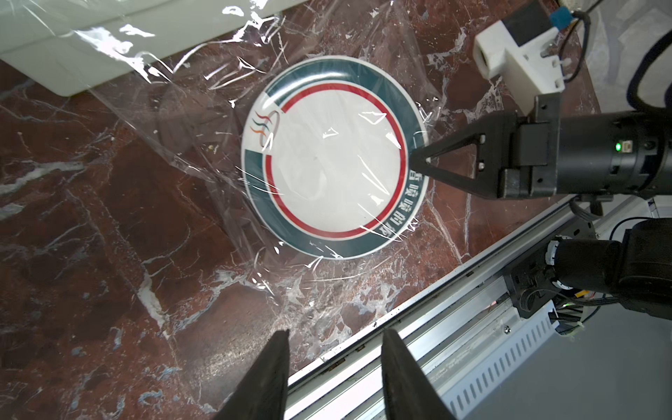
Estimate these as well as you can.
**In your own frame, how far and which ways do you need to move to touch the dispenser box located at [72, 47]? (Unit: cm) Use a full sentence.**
The hand-frame displacement from the fingertips to the dispenser box is 21.1 centimeters left, 11.2 centimeters up and 16.1 centimeters forward.

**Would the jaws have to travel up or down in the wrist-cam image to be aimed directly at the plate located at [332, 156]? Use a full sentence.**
To aim directly at the plate, the end effector must shift, in its own camera frame, up.

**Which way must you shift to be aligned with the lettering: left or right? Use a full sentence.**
To reach the lettering, the hand has to go right.

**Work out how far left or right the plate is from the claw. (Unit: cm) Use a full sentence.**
The left-right offset of the plate with respect to the end effector is 0.2 centimeters left.

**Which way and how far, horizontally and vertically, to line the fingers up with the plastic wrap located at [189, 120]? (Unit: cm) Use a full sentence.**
In its own frame, the gripper should go toward the plastic wrap by 13.0 centimeters left and 5.9 centimeters up.

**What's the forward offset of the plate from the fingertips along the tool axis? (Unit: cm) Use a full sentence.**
Depth-wise, along the approach, the plate lies in front of the fingers by 17.3 centimeters.

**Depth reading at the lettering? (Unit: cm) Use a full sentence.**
Relative to the camera, the lettering sits at a depth of 24.6 centimeters.

